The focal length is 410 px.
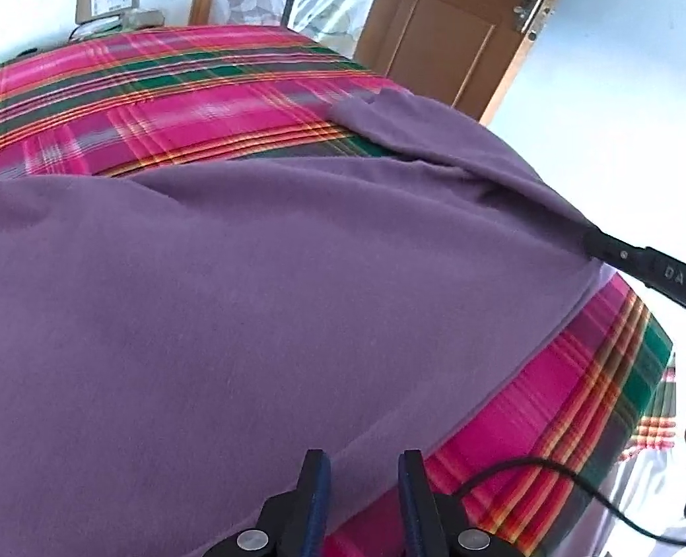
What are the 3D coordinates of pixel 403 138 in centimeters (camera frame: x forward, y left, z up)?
(32.5, -4.9, 11.9)

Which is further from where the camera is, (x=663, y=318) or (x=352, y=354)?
(x=663, y=318)

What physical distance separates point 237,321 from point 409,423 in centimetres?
8.1

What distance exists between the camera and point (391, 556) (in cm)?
11.9

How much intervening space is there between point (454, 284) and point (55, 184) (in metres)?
0.225

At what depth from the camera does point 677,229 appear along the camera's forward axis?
0.875 metres

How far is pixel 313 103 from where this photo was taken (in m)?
0.373

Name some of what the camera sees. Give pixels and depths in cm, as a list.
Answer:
- bed [119, 94]: 31.5 cm

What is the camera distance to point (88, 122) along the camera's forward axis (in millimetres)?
271

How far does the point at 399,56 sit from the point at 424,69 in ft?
0.723

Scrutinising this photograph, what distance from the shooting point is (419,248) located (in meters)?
0.217

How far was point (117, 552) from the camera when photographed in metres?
0.094

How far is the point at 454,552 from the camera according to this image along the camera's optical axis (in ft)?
0.213

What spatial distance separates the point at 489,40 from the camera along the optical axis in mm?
1010

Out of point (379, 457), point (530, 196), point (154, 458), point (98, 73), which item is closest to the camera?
point (154, 458)

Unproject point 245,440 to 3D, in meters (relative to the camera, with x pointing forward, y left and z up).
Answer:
(0.132, 0.035, -0.056)

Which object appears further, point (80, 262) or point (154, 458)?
point (80, 262)

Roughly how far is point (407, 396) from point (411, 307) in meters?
0.045
